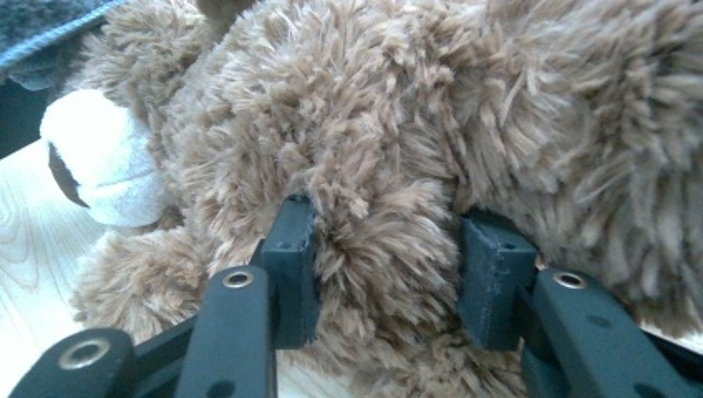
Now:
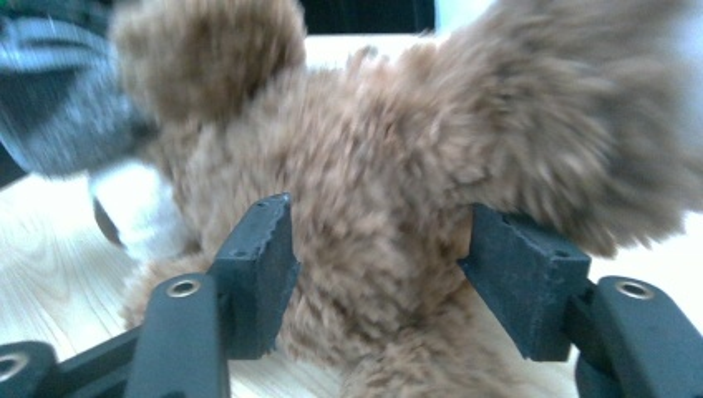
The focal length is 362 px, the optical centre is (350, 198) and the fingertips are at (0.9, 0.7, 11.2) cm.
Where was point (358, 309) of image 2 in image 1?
[386, 306]
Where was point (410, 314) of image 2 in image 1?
[453, 314]
